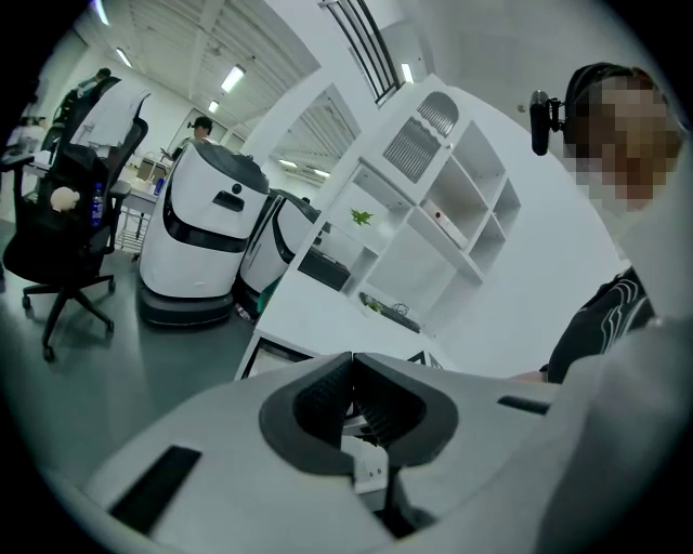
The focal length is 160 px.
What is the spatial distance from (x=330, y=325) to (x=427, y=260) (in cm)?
98.3

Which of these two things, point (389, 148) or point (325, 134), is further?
point (325, 134)

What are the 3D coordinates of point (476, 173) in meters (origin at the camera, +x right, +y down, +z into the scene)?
(0.866, -0.684, 0.825)

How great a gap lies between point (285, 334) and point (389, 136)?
727mm

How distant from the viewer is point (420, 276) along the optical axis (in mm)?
1170

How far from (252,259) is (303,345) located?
1.169 metres

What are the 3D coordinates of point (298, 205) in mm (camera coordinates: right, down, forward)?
(-386, -538, 1170)

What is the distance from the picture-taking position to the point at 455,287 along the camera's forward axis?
3.293ft

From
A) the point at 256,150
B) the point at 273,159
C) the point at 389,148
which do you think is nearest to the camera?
the point at 389,148

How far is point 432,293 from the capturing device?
1.150m

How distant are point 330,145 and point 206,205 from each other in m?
3.295

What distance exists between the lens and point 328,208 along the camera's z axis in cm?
55.3

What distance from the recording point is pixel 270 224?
3.878 feet

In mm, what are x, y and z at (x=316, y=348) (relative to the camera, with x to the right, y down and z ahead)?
(-68, 159, 326)

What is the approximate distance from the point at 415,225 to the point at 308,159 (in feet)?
15.072

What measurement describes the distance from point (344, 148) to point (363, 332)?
3.507 metres

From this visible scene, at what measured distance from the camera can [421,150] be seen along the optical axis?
0.532 metres

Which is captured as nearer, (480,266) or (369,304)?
(369,304)

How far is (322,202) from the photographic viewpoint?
5.695ft

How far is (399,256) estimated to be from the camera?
1160 millimetres

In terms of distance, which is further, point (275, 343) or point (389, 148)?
point (389, 148)

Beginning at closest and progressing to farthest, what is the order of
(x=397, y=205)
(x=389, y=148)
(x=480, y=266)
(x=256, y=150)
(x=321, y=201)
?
(x=389, y=148) < (x=397, y=205) < (x=480, y=266) < (x=256, y=150) < (x=321, y=201)

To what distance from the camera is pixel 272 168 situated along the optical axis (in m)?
4.520
